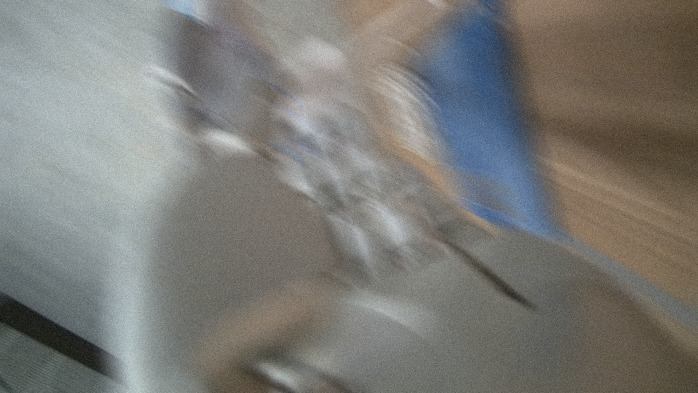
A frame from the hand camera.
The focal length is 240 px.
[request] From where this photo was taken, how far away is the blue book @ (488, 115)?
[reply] about 270 millimeters
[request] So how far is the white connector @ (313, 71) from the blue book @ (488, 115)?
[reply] about 232 millimeters
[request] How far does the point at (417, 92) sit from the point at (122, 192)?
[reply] about 990 millimeters
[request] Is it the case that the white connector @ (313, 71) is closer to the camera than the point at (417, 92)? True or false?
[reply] true
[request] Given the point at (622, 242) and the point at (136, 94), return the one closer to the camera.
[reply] the point at (622, 242)
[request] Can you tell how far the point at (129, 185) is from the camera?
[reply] about 829 millimeters
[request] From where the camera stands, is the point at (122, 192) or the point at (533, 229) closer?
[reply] the point at (533, 229)
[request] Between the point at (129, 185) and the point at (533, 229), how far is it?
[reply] about 1100 millimeters
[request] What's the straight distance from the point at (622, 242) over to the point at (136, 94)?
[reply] about 1050 millimeters
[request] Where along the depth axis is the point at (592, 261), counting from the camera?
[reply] about 242 millimeters
